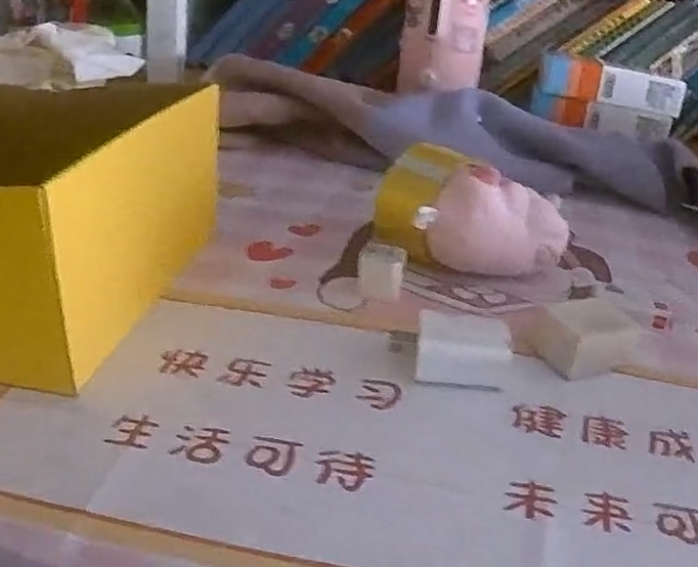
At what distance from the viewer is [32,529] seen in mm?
309

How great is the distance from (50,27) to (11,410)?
457 millimetres

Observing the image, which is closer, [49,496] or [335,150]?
[49,496]

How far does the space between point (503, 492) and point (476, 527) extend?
0.027 meters

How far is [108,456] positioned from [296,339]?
0.139 m

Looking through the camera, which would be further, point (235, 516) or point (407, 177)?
point (407, 177)

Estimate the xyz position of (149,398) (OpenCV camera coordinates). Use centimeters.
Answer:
(-10.6, 5.7, 39.4)

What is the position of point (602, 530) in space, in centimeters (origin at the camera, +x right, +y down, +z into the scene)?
(11.4, 11.0, 32.0)

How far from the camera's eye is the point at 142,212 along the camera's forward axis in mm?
445

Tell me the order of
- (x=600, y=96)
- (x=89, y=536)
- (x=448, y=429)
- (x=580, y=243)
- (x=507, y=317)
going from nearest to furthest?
(x=89, y=536) → (x=448, y=429) → (x=507, y=317) → (x=580, y=243) → (x=600, y=96)

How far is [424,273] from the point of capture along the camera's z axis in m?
0.532

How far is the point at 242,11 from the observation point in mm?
868

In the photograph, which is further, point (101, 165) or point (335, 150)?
point (335, 150)

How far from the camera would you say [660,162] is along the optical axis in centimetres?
69.1

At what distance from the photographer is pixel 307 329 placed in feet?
1.512

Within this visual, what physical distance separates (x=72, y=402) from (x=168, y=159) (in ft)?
0.536

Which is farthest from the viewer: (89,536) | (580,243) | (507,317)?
(580,243)

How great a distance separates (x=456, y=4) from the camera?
28.23 inches

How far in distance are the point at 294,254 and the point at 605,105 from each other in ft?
1.261

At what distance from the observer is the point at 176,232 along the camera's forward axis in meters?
0.504

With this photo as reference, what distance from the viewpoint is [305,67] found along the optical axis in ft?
2.862

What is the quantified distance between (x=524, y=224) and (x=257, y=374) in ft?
0.685

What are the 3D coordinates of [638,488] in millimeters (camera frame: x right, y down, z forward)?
(141, 98, 346)
